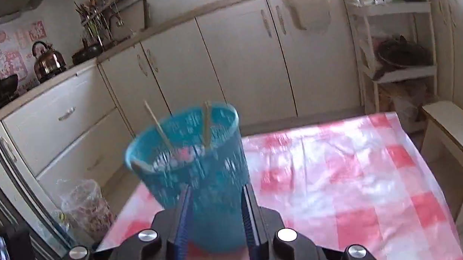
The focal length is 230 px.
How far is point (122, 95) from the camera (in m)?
1.45
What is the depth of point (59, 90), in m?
1.05
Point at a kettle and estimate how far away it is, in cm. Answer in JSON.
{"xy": [49, 63], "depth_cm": 118.9}
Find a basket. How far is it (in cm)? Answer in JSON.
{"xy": [216, 173], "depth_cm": 21.3}
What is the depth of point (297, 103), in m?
1.19
